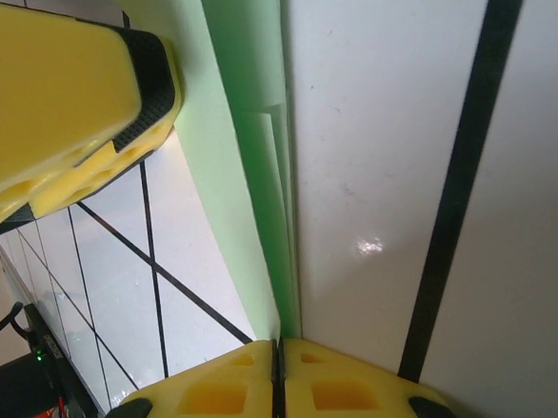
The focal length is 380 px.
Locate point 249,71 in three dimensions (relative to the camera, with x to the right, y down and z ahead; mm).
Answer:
(-6, -26, 72)

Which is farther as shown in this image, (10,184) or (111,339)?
(111,339)

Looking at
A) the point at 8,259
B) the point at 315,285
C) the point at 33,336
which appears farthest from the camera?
the point at 8,259

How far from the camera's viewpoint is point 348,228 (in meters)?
0.071

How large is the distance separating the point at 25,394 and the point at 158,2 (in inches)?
16.10

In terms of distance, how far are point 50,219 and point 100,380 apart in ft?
0.417

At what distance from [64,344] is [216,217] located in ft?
1.142

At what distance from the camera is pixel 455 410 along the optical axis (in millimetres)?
64

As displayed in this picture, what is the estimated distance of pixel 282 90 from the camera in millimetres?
71

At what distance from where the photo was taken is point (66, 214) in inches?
8.54

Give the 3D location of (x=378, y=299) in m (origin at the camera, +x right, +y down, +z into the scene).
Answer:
(0.018, 0.017, 0.070)

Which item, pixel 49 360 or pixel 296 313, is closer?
pixel 296 313

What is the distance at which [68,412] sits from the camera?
377 millimetres

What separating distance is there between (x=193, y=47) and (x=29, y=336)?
47.8cm

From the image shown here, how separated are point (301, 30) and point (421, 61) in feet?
0.076

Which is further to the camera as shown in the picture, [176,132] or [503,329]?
[176,132]

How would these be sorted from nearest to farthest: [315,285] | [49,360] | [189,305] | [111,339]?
1. [315,285]
2. [189,305]
3. [111,339]
4. [49,360]

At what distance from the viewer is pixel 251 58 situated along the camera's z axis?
0.071 meters

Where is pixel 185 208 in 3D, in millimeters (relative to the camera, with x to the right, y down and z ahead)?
(-28, 0, 112)

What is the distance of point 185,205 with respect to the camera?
4.41 inches

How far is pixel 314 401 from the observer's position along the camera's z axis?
6.4 cm

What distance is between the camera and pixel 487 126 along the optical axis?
0.163 ft

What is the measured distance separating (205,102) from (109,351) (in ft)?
0.689
